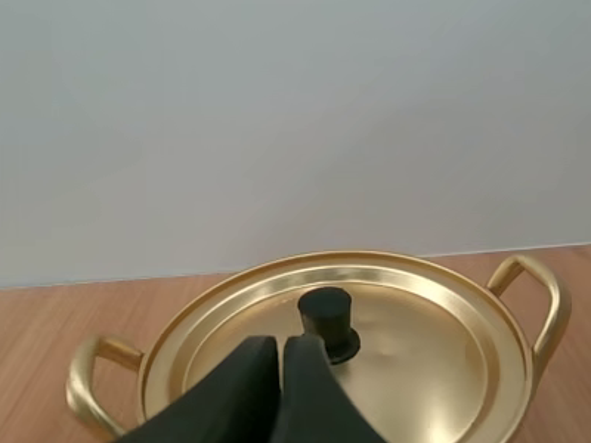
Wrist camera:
Of the surface at <423, 347> and the surface at <452, 143>, which sits deeper in the scene?
a. the surface at <452, 143>
b. the surface at <423, 347>
a. the surface at <452, 143>
Can you tell how far the surface at <127, 231> is from the camera?
a. 21.3 centimetres
b. 44.2 centimetres
c. 10.3 centimetres
b. 44.2 centimetres
Which is further off, the surface at <429, 31> or the surface at <330, 296>?
a. the surface at <330, 296>
b. the surface at <429, 31>
b. the surface at <429, 31>
Which of the two, the surface at <231, 328> or the surface at <386, 92>, is further from the camera?
a. the surface at <231, 328>
b. the surface at <386, 92>
b. the surface at <386, 92>
